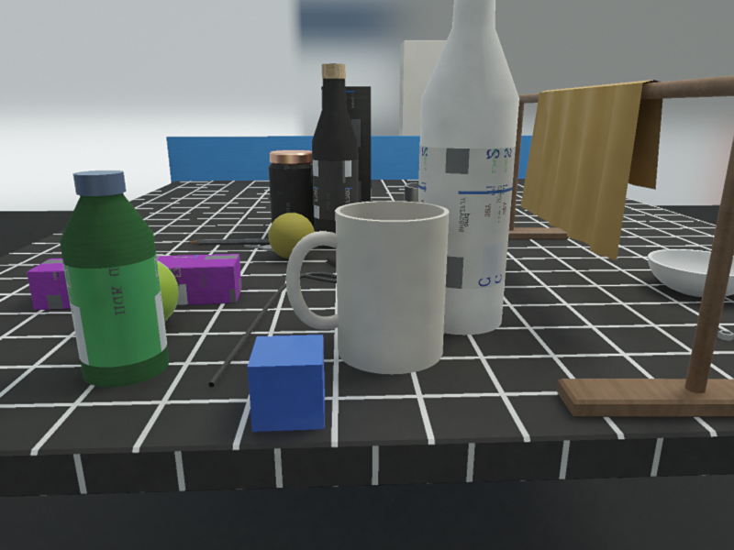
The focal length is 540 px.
What depth would a depth sensor at the camera report for the jar seen at 291,183?
Options: 0.722 meters | 1.545 meters
0.722 meters
How far does the camera sit from the bowl seen at 682,277?
Options: 0.064 meters | 0.257 meters | 0.129 meters | 0.515 meters
0.515 meters
Depth-wise, pixel 258,196 or the cube seen at 287,383: which comes first?
Options: pixel 258,196 | the cube seen at 287,383
the cube seen at 287,383
Is pixel 314,337 nearer the camera than pixel 454,335 is?
Options: No | Yes
Yes
Tell which is farther away: pixel 453,151 or pixel 98,443.
Options: pixel 98,443 | pixel 453,151
pixel 453,151
